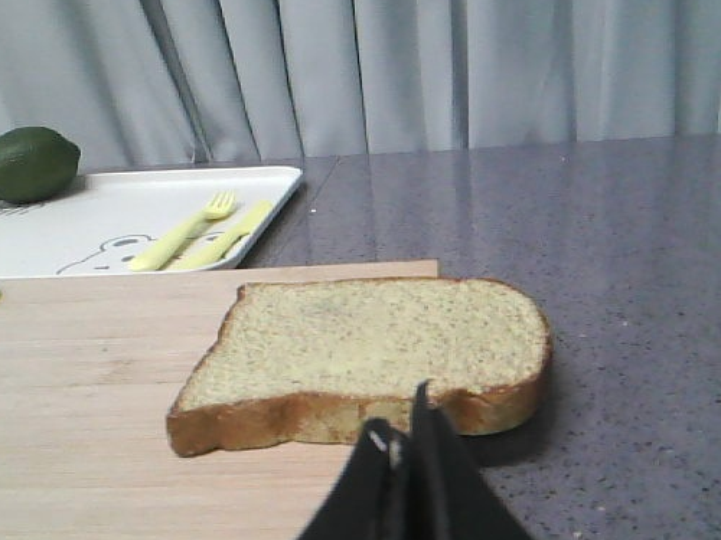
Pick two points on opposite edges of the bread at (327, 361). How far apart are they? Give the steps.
Actual span ≈ 14.1 cm
Opposite edges: (192, 372), (550, 345)
Apparent span = √((550 − 192)² + (372 − 345)²) = 359 px
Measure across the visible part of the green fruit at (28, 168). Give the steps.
Actual span ≈ 6.6 cm
Opposite edges: (28, 127), (28, 202)
Apparent span = 202 − 127 = 75 px
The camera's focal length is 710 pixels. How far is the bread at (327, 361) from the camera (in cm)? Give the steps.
Distance = focal length × actual span ÷ apparent span = 710 × 14.1 ÷ 359 = 27.9 cm
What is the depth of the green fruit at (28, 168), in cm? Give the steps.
Distance = focal length × actual span ÷ apparent span = 710 × 6.6 ÷ 75 = 62.5 cm
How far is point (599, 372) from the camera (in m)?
0.321
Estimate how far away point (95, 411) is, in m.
0.290
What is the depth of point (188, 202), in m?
0.616
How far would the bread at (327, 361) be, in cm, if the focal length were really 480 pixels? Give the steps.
Distance = focal length × actual span ÷ apparent span = 480 × 14.1 ÷ 359 = 18.9 cm
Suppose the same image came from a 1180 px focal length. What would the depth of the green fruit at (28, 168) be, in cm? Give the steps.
Distance = focal length × actual span ÷ apparent span = 1180 × 6.6 ÷ 75 = 103.8 cm
